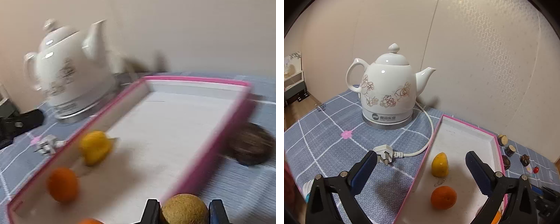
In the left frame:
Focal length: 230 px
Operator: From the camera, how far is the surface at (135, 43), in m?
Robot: about 0.489 m
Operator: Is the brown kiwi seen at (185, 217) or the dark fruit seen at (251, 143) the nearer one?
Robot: the brown kiwi
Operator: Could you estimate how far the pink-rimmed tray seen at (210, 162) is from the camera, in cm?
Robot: about 20.3 cm
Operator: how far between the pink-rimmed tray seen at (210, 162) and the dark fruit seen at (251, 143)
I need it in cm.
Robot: about 4.2 cm
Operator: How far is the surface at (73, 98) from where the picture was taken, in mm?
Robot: about 411 mm
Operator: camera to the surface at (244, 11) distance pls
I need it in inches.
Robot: about 11.3 in
